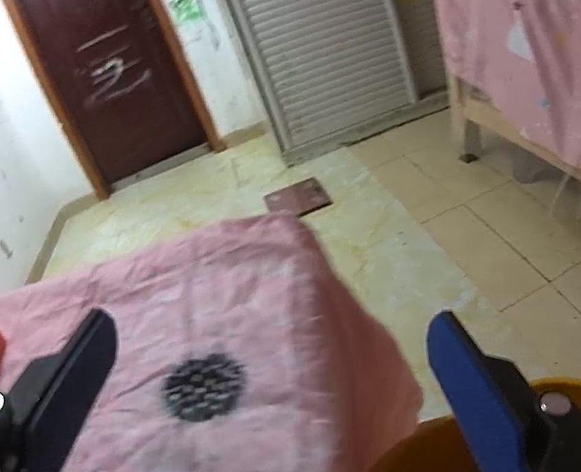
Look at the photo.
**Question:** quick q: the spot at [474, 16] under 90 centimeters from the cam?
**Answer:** no

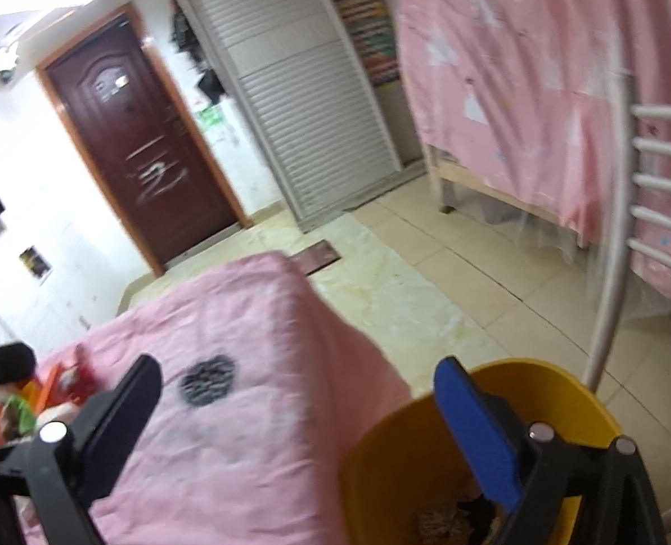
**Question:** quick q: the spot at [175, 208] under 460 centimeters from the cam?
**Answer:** yes

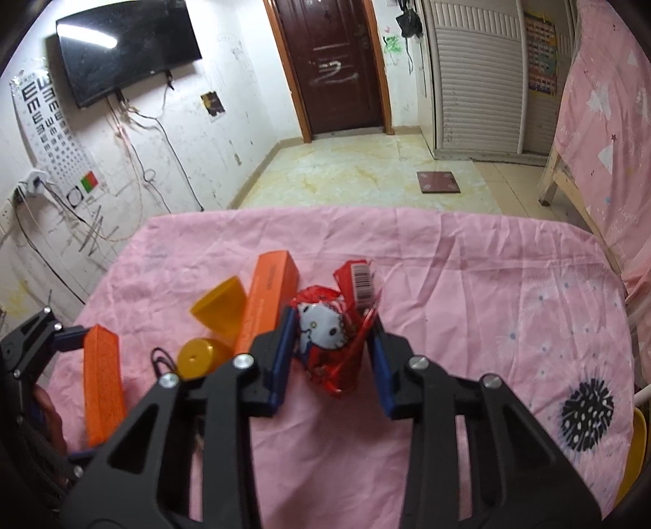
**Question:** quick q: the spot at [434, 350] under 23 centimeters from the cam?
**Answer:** yes

